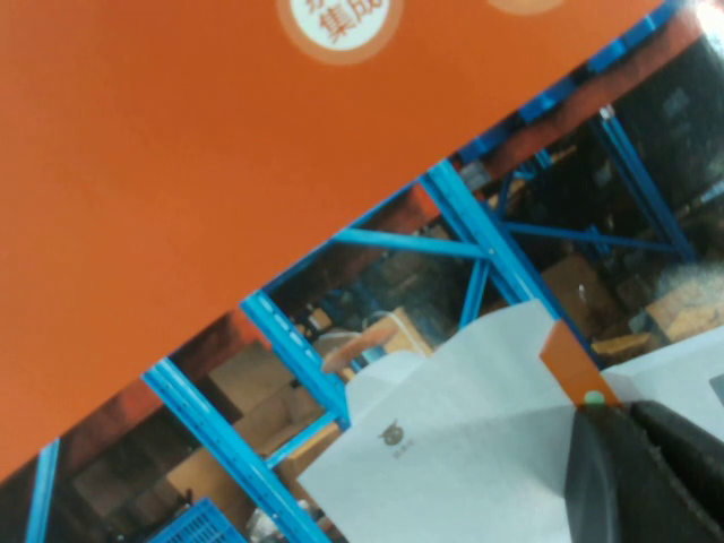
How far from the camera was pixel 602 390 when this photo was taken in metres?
0.104

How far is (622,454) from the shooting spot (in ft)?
0.297

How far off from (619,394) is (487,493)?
1.00 inches

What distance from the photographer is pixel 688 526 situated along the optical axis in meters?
0.074

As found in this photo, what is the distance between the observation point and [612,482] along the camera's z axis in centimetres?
8.4

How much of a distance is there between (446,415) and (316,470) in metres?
0.021

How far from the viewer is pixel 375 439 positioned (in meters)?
0.101

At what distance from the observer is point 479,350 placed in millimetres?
101

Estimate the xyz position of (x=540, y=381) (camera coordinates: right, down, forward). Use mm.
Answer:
(27, 15, 103)

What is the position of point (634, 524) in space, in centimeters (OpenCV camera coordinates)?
(3.0, 2.7, 7.5)

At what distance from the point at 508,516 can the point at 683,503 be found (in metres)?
0.033

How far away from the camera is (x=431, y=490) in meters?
0.104

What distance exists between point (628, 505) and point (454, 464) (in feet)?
0.097

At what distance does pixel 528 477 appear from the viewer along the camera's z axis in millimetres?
105

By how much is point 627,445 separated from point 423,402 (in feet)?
0.093

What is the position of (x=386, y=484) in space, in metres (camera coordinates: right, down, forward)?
(0.004, 0.031, 0.103)

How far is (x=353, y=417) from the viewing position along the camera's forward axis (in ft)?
0.329
